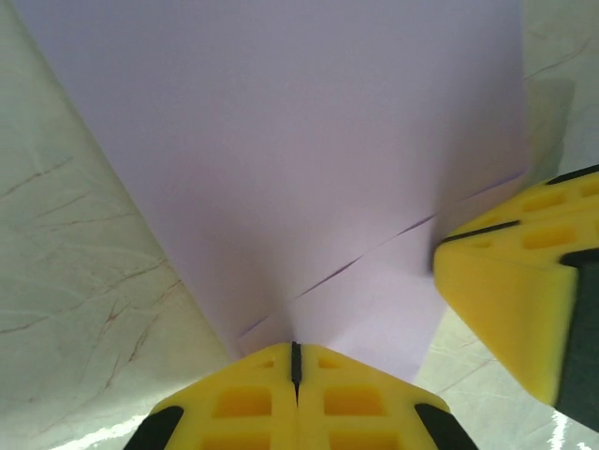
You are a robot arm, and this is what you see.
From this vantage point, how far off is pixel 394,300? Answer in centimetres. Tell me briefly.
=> Pixel 394,300 sits about 10.8 cm away.
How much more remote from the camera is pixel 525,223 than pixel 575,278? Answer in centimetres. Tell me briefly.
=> The gap is 2.4 cm.
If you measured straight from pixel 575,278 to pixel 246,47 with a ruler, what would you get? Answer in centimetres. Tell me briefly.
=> 7.4 cm
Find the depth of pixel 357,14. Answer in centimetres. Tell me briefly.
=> About 7.4 cm.
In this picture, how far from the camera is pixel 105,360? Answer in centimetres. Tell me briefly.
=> It's about 8.3 cm away.
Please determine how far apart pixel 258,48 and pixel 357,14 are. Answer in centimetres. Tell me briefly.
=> Looks like 2.2 cm.
